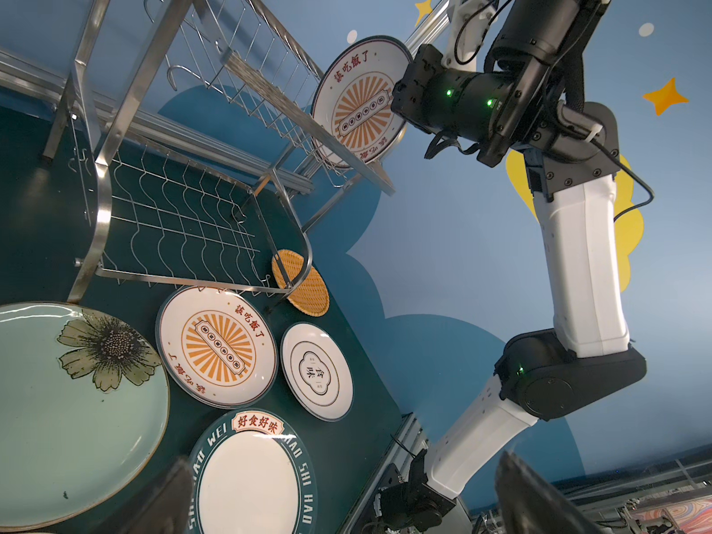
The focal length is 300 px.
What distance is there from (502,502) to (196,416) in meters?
0.396

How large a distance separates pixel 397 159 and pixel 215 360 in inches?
25.22

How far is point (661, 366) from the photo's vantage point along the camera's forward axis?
60.5cm

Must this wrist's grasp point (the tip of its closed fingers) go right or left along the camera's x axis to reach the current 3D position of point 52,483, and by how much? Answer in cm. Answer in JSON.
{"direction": "left", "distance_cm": 26.0}

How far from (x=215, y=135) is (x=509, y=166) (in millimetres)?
649

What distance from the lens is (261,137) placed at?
0.721 metres

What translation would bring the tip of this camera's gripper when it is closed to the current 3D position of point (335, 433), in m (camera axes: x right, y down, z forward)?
(-0.036, 0.234, 0.452)

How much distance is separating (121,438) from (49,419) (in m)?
0.063

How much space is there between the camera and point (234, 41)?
539mm

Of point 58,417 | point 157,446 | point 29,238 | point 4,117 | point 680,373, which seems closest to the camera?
point 58,417

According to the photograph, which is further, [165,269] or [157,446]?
[165,269]

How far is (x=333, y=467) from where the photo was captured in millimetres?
492

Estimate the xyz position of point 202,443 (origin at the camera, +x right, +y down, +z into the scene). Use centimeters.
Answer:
(-18.6, 19.9, 33.7)

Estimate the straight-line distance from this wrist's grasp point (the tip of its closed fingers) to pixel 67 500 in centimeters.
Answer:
31.2

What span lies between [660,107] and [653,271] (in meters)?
0.286

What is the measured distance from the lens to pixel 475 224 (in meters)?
0.747

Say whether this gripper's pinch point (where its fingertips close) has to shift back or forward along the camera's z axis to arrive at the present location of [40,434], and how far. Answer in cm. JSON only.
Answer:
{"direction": "forward", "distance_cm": 15.8}

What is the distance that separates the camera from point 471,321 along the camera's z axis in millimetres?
748

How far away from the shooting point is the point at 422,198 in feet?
2.619

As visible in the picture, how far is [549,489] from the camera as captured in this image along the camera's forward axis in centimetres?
7.5

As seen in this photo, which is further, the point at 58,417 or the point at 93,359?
the point at 93,359

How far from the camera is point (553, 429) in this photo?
67.6 cm

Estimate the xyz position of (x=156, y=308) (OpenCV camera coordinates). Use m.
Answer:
(-0.281, 0.055, 0.406)

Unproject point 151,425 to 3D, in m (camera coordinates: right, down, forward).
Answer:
(-0.229, 0.164, 0.311)

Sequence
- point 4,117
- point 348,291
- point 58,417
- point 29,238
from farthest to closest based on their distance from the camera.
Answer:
1. point 348,291
2. point 4,117
3. point 29,238
4. point 58,417

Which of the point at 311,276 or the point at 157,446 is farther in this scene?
the point at 311,276

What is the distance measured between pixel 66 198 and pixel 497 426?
0.648m
